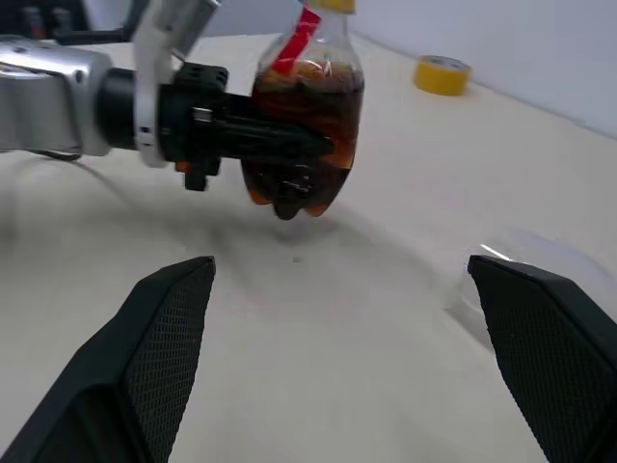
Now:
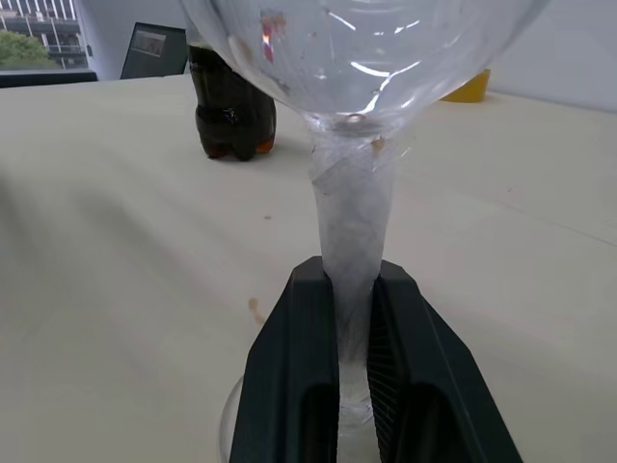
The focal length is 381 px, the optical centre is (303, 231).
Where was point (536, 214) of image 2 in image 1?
[463, 204]
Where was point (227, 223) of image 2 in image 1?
hidden
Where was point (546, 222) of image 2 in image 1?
[467, 210]
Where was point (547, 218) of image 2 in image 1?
[469, 207]
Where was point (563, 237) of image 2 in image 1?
[475, 223]
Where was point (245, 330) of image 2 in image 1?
[282, 273]
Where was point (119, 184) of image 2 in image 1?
hidden
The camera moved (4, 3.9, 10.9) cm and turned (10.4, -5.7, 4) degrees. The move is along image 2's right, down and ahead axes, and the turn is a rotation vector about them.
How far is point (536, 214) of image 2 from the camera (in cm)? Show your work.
Match in image 1: (463, 204)
Lens distortion: small
With the camera's turn undone = (463, 204) rotated by (-10.4, 5.7, -4) degrees = (510, 261)
Shift in y = 261 - 214 = 47 px
Pixels from centre = 261 - 231 = 30 px
Depth = (focal length * move down - pixels from centre * move ahead) / shift = (381 * 3.9 - 30 * 10.9) / 47 = (1485.9 - 327) / 47 = 1158.9 / 47 = 24.7 cm
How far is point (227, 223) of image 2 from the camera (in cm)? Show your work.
Match in image 1: hidden, so can't triangulate
Estimated depth: about 23.7 cm
